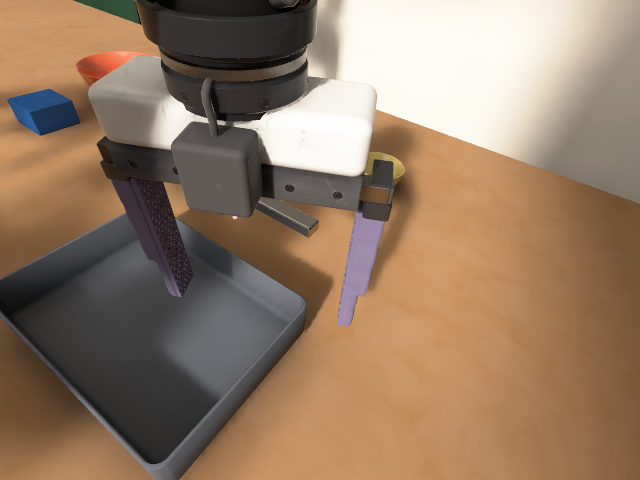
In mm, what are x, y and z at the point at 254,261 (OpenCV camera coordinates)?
(-76, 25, 403)

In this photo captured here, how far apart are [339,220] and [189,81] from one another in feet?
1.140

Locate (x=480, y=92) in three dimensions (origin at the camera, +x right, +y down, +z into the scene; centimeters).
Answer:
(45.4, -41.7, 98.3)

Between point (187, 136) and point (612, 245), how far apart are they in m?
0.586

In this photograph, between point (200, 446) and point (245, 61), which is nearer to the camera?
point (245, 61)

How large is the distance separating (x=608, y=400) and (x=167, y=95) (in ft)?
1.415

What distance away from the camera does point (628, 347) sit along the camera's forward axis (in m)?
0.368

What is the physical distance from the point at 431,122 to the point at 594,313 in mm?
845

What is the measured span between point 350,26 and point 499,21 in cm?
43.2

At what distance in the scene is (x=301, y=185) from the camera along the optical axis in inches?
6.70

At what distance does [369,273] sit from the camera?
0.226m

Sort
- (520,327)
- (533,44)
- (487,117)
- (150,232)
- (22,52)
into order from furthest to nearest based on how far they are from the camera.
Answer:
(487,117), (533,44), (22,52), (520,327), (150,232)

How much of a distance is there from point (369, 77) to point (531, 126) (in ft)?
1.670

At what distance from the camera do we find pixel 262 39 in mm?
121

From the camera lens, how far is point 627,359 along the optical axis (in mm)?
357

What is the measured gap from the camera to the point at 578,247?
48.1 cm

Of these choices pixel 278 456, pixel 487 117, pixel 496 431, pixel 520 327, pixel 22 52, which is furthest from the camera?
pixel 487 117

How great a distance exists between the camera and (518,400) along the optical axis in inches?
12.37

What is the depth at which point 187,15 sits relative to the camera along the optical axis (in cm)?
11.4

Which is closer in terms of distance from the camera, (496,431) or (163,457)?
(163,457)

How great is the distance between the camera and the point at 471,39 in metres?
0.928

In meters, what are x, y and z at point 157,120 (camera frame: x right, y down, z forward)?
(-0.073, -0.054, 0.156)

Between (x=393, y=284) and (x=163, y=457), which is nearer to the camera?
(x=163, y=457)
